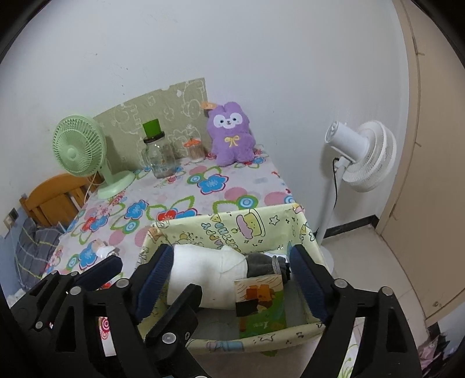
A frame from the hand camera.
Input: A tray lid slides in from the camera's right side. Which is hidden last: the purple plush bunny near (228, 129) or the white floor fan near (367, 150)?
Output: The purple plush bunny.
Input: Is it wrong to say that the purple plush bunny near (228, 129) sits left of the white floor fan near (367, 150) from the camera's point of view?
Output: No.
